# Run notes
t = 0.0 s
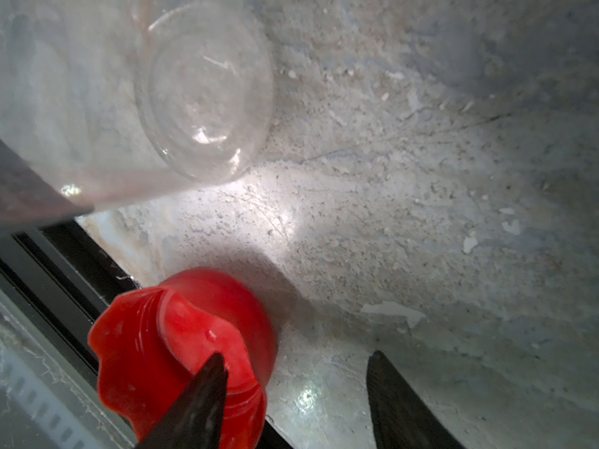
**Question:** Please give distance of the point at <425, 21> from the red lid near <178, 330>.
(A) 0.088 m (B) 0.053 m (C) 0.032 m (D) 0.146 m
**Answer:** D

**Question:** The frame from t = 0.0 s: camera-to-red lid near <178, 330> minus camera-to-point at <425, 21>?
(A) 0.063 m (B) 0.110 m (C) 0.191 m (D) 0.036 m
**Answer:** D

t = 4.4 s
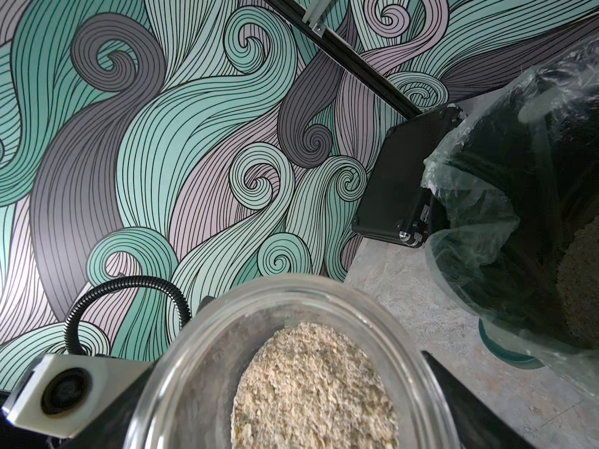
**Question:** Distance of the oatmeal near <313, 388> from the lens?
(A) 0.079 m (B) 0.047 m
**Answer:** A

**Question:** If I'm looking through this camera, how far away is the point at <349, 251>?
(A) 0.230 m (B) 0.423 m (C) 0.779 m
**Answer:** C

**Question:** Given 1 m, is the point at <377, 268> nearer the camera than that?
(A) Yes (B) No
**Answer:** A

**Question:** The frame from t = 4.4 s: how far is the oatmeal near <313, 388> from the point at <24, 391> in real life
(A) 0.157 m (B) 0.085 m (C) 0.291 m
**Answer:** A

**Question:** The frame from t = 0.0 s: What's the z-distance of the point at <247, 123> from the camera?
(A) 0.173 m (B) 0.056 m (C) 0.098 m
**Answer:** C

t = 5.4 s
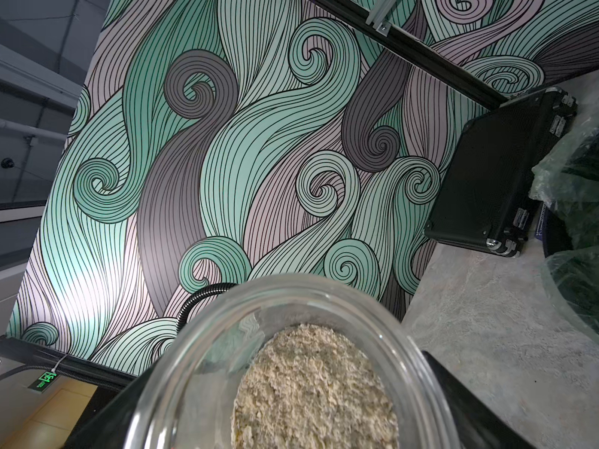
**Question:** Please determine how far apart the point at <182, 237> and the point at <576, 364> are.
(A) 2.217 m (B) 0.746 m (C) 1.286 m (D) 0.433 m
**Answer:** B

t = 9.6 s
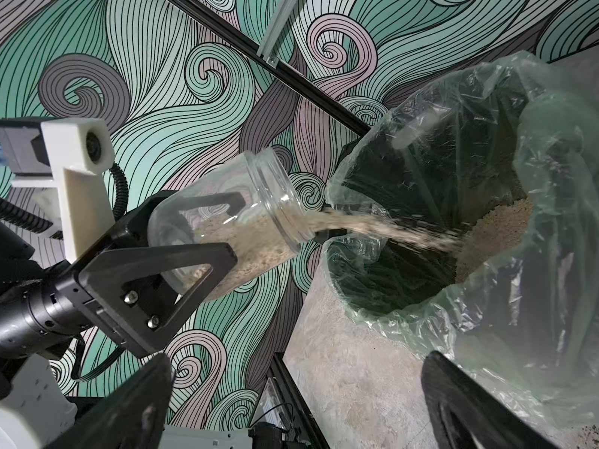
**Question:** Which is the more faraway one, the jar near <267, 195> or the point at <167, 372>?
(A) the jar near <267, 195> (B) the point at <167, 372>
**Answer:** A

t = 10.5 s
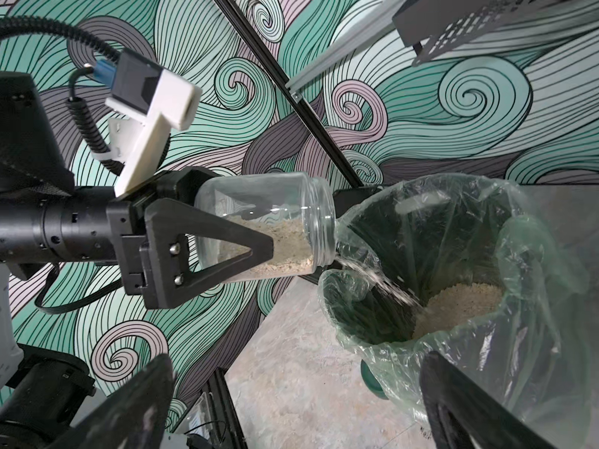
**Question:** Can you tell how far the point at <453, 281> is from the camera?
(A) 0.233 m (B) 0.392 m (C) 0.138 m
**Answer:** B

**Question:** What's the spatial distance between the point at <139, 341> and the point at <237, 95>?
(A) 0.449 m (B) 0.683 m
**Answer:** B

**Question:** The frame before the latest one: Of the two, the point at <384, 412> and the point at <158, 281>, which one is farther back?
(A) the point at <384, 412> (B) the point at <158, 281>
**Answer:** A

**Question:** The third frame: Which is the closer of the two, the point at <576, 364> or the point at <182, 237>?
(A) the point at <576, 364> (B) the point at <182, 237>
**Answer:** A

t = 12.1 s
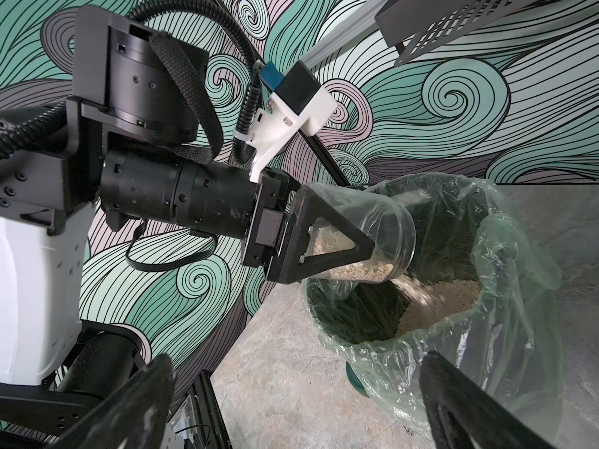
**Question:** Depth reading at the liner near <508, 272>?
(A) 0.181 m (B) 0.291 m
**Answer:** A

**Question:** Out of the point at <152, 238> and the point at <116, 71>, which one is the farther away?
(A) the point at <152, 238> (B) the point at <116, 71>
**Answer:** A

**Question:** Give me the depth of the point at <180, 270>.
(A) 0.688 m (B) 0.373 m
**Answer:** A

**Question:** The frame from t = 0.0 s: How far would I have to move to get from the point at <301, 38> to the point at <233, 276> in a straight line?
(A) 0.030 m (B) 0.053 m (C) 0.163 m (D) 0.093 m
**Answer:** D

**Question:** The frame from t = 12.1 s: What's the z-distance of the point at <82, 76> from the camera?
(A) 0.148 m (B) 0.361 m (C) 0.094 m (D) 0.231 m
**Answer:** A

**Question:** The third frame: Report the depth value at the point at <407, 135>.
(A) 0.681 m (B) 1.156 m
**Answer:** A

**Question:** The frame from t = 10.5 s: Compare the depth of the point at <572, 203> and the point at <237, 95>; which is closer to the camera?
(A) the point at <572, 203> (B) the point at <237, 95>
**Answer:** A

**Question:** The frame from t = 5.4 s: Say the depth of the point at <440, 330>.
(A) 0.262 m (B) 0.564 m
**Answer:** B

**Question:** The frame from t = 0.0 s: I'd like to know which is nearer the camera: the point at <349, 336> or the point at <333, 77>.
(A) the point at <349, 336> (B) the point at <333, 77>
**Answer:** B

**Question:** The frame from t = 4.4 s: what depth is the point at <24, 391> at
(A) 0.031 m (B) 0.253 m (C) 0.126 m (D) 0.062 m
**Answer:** C

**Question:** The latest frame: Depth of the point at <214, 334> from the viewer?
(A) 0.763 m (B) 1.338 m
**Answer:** A

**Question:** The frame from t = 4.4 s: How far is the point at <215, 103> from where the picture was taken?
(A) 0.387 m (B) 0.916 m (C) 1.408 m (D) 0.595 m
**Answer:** D

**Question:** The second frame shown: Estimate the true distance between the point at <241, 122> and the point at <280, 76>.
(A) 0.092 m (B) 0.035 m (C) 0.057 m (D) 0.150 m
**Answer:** D

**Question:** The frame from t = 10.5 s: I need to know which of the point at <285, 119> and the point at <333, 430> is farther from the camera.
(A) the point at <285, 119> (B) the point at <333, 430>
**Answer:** A

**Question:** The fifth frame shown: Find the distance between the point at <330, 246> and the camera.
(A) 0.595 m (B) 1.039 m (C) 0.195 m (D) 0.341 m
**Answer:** C

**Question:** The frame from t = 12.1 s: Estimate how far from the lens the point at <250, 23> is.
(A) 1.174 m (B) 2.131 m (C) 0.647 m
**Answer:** C

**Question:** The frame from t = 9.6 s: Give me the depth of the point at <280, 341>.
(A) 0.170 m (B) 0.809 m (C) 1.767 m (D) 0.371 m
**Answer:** B

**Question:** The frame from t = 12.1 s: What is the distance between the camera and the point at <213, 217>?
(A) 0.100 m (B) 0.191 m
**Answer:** B

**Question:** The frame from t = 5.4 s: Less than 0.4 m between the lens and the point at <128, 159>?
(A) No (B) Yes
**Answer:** A

